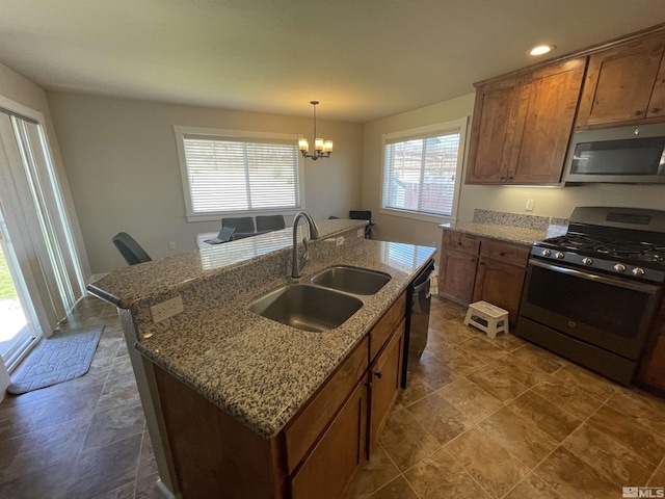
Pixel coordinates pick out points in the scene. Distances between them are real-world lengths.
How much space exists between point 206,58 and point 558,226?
12.1 ft

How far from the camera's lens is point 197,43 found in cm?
204

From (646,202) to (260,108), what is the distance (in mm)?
4486

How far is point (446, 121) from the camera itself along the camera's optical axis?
3621 millimetres

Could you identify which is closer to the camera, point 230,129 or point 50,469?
point 50,469

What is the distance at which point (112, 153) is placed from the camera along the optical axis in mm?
3535

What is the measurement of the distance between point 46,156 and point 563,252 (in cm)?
525

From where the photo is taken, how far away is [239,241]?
1.73m

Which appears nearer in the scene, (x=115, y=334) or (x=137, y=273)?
(x=137, y=273)

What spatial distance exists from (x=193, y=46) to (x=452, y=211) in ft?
11.2

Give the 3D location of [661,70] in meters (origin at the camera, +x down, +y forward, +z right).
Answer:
(-1.23, 1.80, 2.25)

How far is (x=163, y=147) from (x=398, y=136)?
3.61 m

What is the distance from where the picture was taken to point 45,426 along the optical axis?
5.32 feet

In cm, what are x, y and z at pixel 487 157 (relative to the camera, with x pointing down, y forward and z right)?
(-101, 289, 170)

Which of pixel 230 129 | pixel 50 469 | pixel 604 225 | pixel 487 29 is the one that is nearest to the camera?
pixel 50 469

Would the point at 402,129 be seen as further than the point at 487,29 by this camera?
Yes

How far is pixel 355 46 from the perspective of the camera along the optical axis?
209 cm

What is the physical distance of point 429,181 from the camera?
160 inches

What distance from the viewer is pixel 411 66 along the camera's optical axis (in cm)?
245

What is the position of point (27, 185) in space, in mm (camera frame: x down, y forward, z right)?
(-612, 2523, -2921)

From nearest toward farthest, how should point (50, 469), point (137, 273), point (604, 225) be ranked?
point (137, 273) → point (50, 469) → point (604, 225)

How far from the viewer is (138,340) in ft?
3.05

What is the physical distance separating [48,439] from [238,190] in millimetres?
3608
